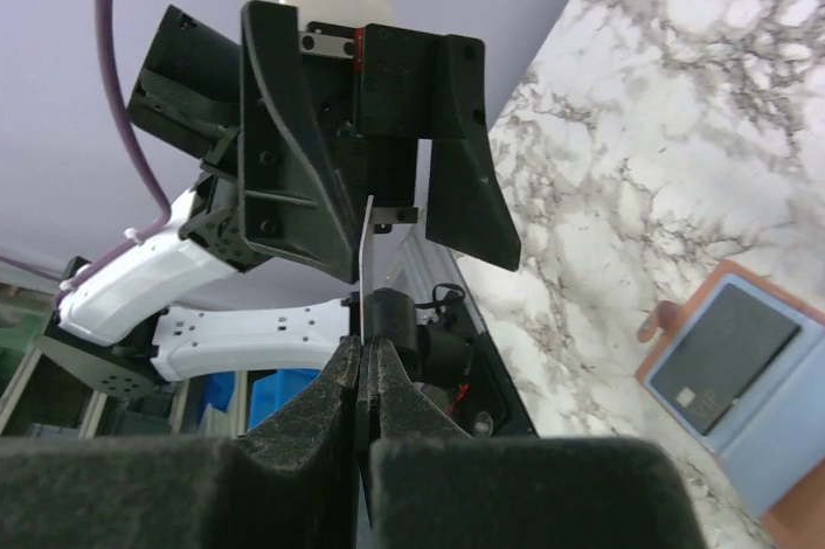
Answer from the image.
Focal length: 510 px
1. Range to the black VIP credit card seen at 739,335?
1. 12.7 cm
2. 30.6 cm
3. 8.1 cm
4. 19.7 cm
2
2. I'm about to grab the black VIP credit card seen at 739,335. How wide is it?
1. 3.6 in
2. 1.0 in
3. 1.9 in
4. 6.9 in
3
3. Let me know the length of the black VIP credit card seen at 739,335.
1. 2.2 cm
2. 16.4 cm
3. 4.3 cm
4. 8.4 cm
4
